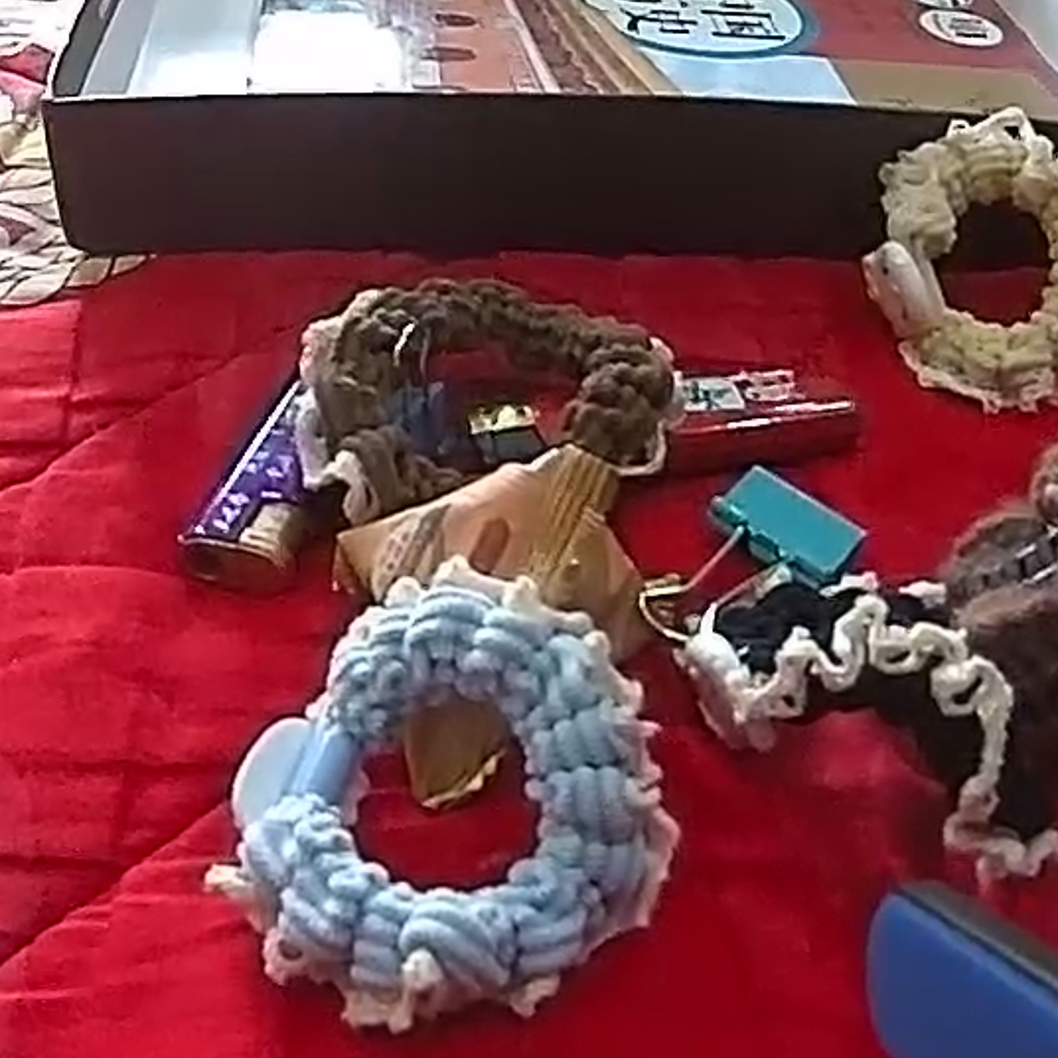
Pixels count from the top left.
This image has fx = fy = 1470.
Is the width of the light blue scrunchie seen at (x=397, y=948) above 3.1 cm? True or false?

true

